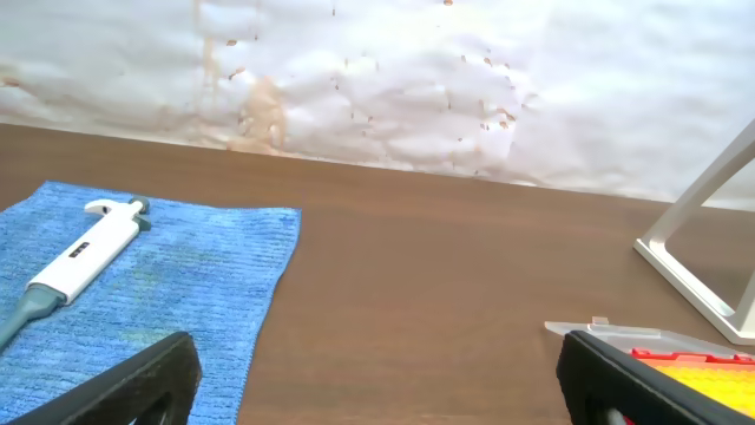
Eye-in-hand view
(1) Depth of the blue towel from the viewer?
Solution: Roughly 34.9 centimeters from the viewpoint.
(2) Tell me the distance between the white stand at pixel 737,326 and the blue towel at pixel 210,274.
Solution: I'd say 50.9 centimeters.
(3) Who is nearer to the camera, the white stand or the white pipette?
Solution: The white pipette is closest.
